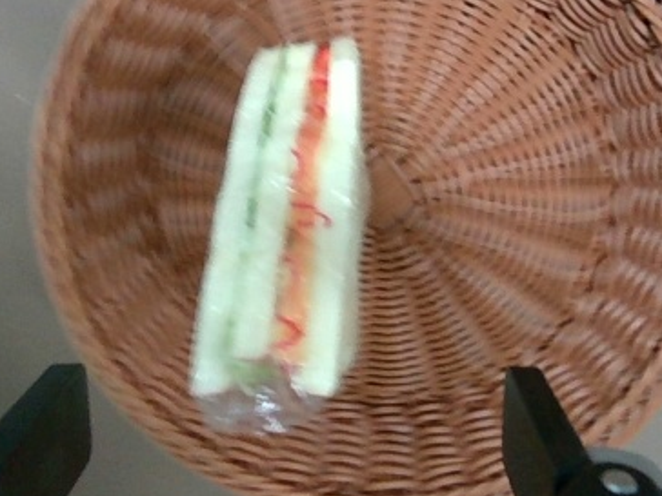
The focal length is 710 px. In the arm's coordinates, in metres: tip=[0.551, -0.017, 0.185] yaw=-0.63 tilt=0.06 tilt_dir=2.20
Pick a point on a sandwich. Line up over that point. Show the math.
Sandwich: at (282, 235)
Spot straight below the gripper: (331, 262)
Error right in the image ≈ -0.017 m
Error up in the image ≈ 0.008 m
Image right, in the arm's axes = (cos(yaw), sin(yaw)) = (cos(-0.63), sin(-0.63)) = (0.808, -0.589)
Image up, in the arm's axes = (-sin(yaw), cos(yaw)) = (0.589, 0.808)
Move = error right · image right + error up · image up = -0.017 · (0.808, -0.589) + 0.008 · (0.589, 0.808) = (-0.009, 0.016) m
Target = tip + move = (0.551, -0.017) + (-0.009, 0.016) = (0.542, -0.001) m
Distance to move = √((-0.009)² + 0.016²) = 0.018 m
Already lined up (within 0.02 m)? 0.018 < 0.02, so yes
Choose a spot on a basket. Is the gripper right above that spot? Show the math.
Basket: at (586, 253)
Spot straight below the gripper: (331, 262)
Error right in the image ≈ 0.113 m
Error up in the image ≈ -0.023 m
Image right, in the arm's axes = (cos(yaw), sin(yaw)) = (cos(-0.63), sin(-0.63)) = (0.808, -0.589)
Image up, in the arm's axes = (-sin(yaw), cos(yaw)) = (0.589, 0.808)
Move = error right · image right + error up · image up = 0.113 · (0.808, -0.589) + (-0.023) · (0.589, 0.808) = (0.078, -0.085) m
Target = tip + move = (0.551, -0.017) + (0.078, -0.085) = (0.629, -0.102) m
Distance to move = √(0.078² + (-0.085)²) = 0.115 m
Lined up (within 0.02 m)? 0.115 ≥ 0.02, so no
